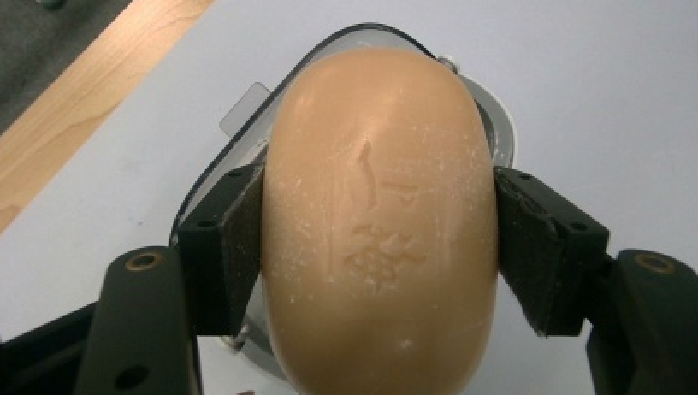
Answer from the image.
What's the camera depth reading for the point at (168, 175)?
1: 11.2 cm
2: 31.3 cm
3: 6.7 cm
4: 18.8 cm
Answer:
4
How far back from the lens is the point at (221, 265)?
1: 3.3 cm
2: 7.2 cm
3: 34.3 cm
4: 15.7 cm
Answer:
2
Depth to the point at (496, 324), please.
1: 16.3 cm
2: 27.2 cm
3: 45.4 cm
4: 75.8 cm
Answer:
1
The point at (669, 211) — depth?
1: 31.6 cm
2: 16.8 cm
3: 112.0 cm
4: 59.5 cm
Answer:
2
Which of these two is further from the camera: the point at (570, 235), the point at (177, 65)?
1: the point at (570, 235)
2: the point at (177, 65)
Answer:
2
